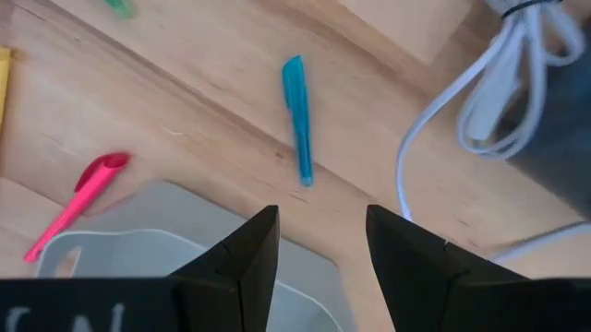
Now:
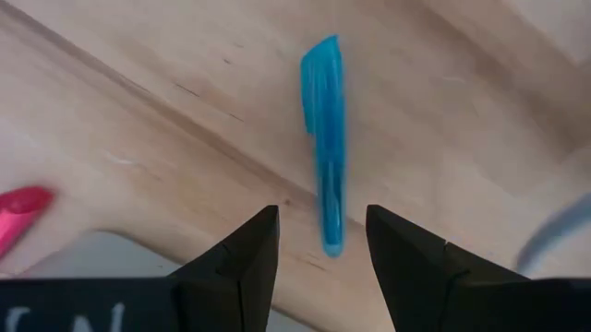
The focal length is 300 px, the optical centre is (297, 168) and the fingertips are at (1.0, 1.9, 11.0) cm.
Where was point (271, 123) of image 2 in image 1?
[266, 105]
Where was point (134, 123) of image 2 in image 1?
[185, 108]
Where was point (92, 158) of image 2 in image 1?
[157, 131]
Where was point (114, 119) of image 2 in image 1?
[172, 106]
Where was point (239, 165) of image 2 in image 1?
[248, 132]
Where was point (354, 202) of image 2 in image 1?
[317, 152]
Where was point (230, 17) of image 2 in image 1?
[241, 46]
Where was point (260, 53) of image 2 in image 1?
[259, 65]
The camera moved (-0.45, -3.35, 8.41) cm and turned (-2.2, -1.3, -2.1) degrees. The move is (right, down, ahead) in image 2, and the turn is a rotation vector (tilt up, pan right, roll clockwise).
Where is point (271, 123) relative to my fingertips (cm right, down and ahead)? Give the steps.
In image 1: (266, 105)
Lens distortion: small
With the camera's turn undone = (266, 105) rotated by (2.2, 1.3, 2.1) degrees = (275, 92)
Parallax in y = 92 - 123 = -31 px
Pixels from centre = 92 - 168 = -76 px
Depth = (focal length · move down - pixels from centre · move ahead) / parallax = (300 · (-3.35) - (-76) · 8.41) / (-31) = (-1005 - (-639.16)) / (-31) = -365.84 / (-31) = 11.8 cm
Right of the camera = (x - centre x) · depth / focal length = (271 - 297) · 11.8 / 300 = -1.0 cm
Down from the camera = (y - centre y) · depth / focal length = (123 - 168) · 11.8 / 300 = -1.8 cm
From the fingertips = (right, down, depth) - fingertips = (-1.0, -1.8, 11.8) - (1.0, 1.9, 11.0) = (-2.0, -3.7, 0.8) cm
If I closed now, would that point be between the fingertips? no
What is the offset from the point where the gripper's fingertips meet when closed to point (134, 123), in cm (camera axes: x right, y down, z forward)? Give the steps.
In image 1: (185, 108)
Lens distortion: small
With the camera's turn undone = (185, 108) rotated by (2.2, 1.3, 2.1) degrees = (194, 93)
Parallax in x = 194 - 134 = 60 px
Pixels from centre = 194 - 297 = -103 px
Depth = (focal length · move right - pixels from centre · move ahead) / parallax = (300 · (-0.45) - (-103) · 8.41) / 60 = (-135 - (-866.23)) / 60 = 731.23 / 60 = 12.2 cm
Right of the camera = (x - centre x) · depth / focal length = (134 - 297) · 12.2 / 300 = -6.6 cm
Down from the camera = (y - centre y) · depth / focal length = (123 - 168) · 12.2 / 300 = -1.8 cm
From the fingertips = (right, down, depth) - fingertips = (-6.6, -1.8, 12.2) - (1.0, 1.9, 11.0) = (-7.6, -3.7, 1.2) cm
If I closed now, would that point be between the fingertips? no
